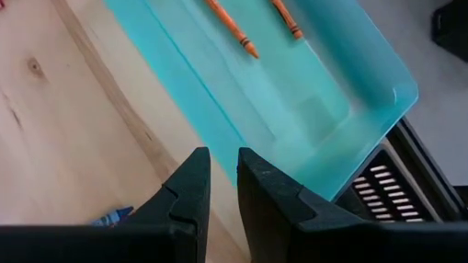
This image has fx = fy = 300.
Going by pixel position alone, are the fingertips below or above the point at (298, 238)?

above

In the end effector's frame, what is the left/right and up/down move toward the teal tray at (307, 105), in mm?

right 98 mm; down 43 mm

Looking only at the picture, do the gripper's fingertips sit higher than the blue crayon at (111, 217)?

yes

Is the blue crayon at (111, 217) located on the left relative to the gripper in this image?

yes

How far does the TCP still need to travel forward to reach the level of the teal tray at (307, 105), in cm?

19.1 cm

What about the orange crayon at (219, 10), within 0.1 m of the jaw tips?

no

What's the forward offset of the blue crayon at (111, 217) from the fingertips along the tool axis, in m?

0.074 m

